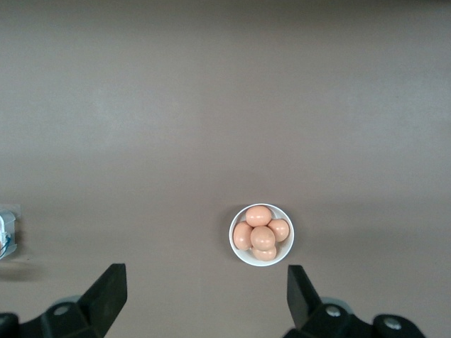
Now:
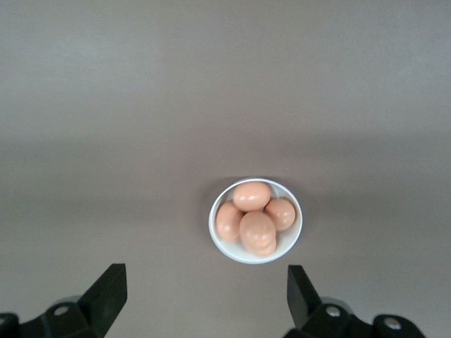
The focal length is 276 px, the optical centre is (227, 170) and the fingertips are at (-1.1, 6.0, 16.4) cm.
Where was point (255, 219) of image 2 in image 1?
[261, 230]
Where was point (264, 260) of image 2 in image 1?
[268, 263]
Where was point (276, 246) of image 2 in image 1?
[276, 254]
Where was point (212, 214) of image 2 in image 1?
[230, 230]
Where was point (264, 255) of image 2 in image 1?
[268, 260]
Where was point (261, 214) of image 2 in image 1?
[265, 228]
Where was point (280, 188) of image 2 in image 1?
[279, 211]
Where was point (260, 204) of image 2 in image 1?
[264, 222]
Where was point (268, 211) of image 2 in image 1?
[270, 227]
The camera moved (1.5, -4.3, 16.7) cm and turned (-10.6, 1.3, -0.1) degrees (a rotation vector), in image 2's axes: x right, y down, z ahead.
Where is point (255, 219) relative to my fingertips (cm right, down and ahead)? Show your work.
Same point in image 1: (261, 230)
Lens distortion: small
With the camera's turn undone = (261, 230) rotated by (10.6, -1.3, 0.1) degrees = (254, 178)
Shift in y = 178 - 219 = -41 px
Pixels from centre = 178 - 170 = 8 px
Depth = (focal length · move down - pixels from centre · move ahead) / shift = (276 · (-4.3) - 8 · 16.7) / (-41) = (-1186.8 - 133.6) / (-41) = -1320.4 / (-41) = 32.2 cm
Right of the camera = (x - centre x) · depth / focal length = (255 - 227) · 32.2 / 276 = 3.3 cm
Down from the camera = (y - centre y) · depth / focal length = (219 - 170) · 32.2 / 276 = 5.7 cm
From the fingertips = (right, down, depth) - fingertips = (3.3, 5.7, 32.2) - (-1.1, 6.0, 16.4) = (4.4, -0.3, 15.8) cm
If I closed now, would that point be between the fingertips? no
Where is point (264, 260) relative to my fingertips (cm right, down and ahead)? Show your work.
Same point in image 1: (268, 263)
Lens distortion: small
With the camera's turn undone = (268, 263) rotated by (10.6, -1.3, 0.1) degrees = (260, 209)
Shift in y = 209 - 260 = -51 px
Pixels from centre = 209 - 170 = 39 px
Depth = (focal length · move down - pixels from centre · move ahead) / shift = (276 · (-4.3) - 39 · 16.7) / (-51) = (-1186.8 - 651.3) / (-51) = -1838.1 / (-51) = 36.0 cm
Right of the camera = (x - centre x) · depth / focal length = (264 - 227) · 36.0 / 276 = 4.8 cm
Down from the camera = (y - centre y) · depth / focal length = (260 - 170) · 36.0 / 276 = 11.7 cm
From the fingertips = (right, down, depth) - fingertips = (4.8, 11.7, 36.0) - (-1.1, 6.0, 16.4) = (5.9, 5.7, 19.6) cm
If I closed now, would that point be between the fingertips? no
